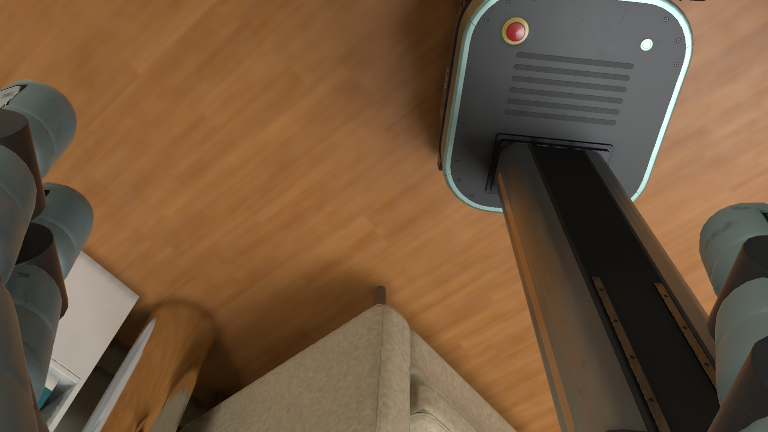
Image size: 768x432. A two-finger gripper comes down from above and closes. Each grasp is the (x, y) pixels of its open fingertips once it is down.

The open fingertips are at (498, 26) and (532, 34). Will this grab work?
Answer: Yes

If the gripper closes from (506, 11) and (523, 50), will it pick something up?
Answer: Yes

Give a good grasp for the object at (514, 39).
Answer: [[501, 40], [529, 21]]

